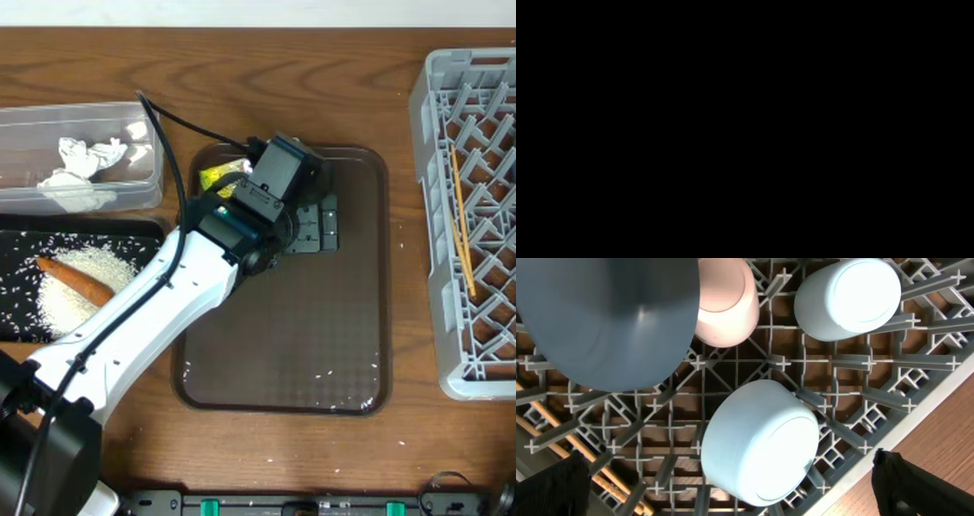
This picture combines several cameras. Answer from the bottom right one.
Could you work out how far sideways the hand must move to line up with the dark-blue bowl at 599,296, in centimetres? Maybe 8.7 centimetres to the left.
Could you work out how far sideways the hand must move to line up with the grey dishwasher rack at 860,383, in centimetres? Maybe 16.1 centimetres to the right.
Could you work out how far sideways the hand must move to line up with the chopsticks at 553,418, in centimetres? Maybe 19.8 centimetres to the left.
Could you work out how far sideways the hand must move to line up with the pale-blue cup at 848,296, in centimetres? Maybe 9.2 centimetres to the right.
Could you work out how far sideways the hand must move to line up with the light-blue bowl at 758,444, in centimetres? Maybe 2.6 centimetres to the right.
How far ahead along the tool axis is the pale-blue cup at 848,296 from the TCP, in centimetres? 14.8 centimetres in the pointing direction.
